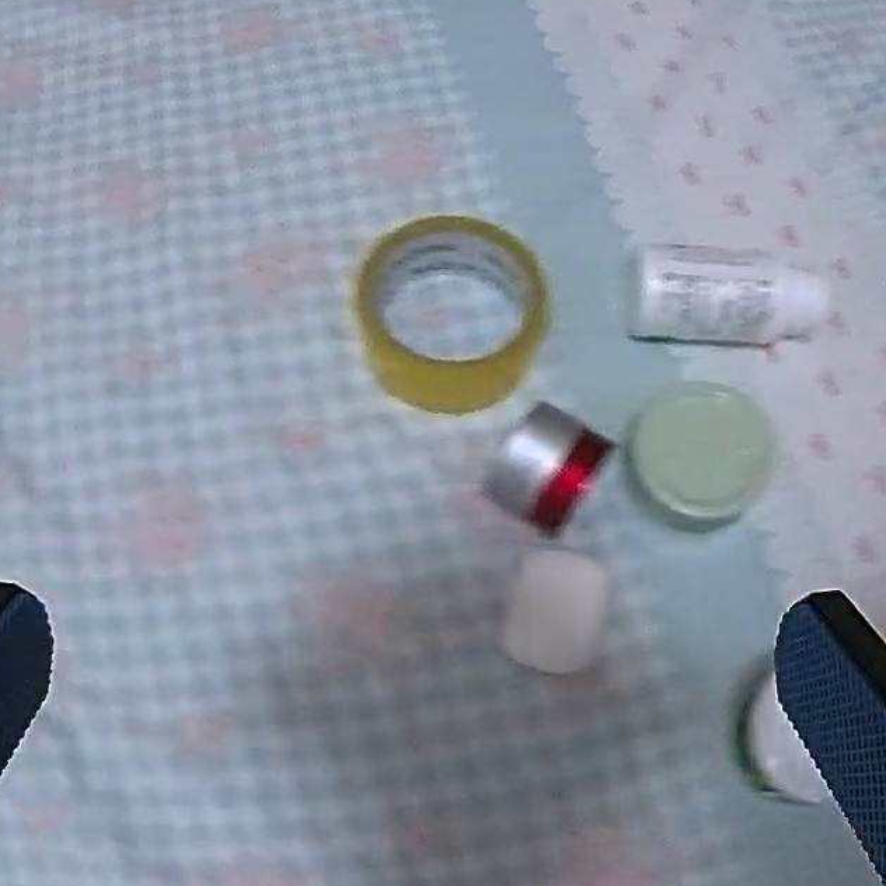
The white pill bottle seen at (684, 292) measures 4.8 cm across.
The white pill bottle seen at (684, 292) and the yellow tape roll seen at (428, 247) are 13.6 cm apart.
